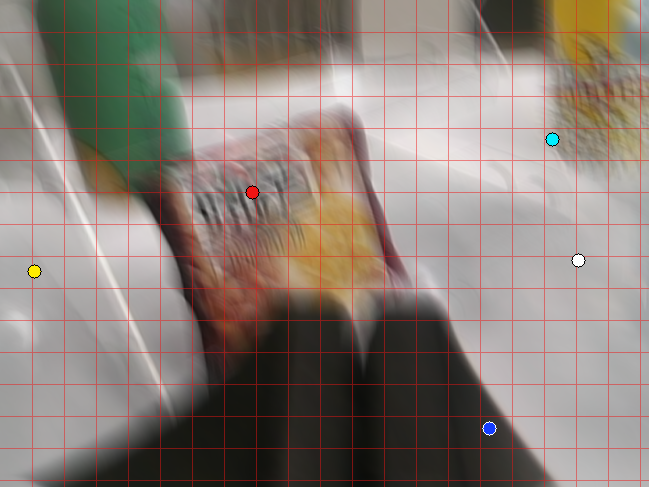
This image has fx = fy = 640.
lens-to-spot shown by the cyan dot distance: 610mm.
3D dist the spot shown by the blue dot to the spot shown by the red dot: 291mm.
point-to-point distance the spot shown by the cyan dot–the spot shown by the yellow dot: 472mm.
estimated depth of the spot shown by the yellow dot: 525mm.
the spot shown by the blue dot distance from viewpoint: 82mm.
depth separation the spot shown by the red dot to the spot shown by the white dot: 98mm.
